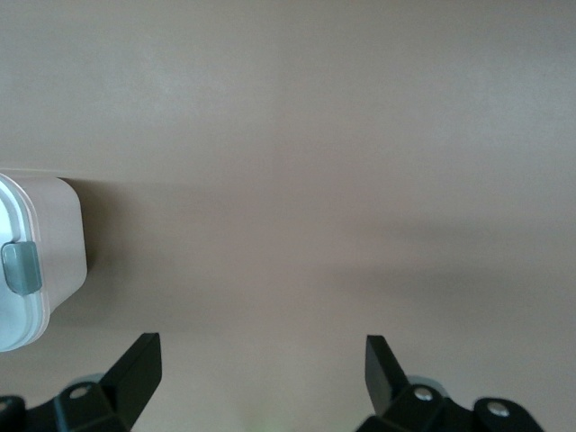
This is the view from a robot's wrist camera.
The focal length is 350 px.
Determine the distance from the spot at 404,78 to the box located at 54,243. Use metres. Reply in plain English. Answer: Looks like 0.543 m.
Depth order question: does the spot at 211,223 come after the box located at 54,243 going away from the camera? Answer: Yes.
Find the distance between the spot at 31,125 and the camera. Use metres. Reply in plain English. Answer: It's roughly 0.533 m from the lens.
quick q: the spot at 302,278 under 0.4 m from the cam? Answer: No.
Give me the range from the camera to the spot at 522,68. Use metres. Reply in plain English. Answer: Roughly 0.494 m from the viewpoint.
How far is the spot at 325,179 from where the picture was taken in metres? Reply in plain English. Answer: About 0.538 m.
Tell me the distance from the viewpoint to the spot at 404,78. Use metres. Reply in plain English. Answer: Depth: 0.503 m.
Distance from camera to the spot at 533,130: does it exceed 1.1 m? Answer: No.
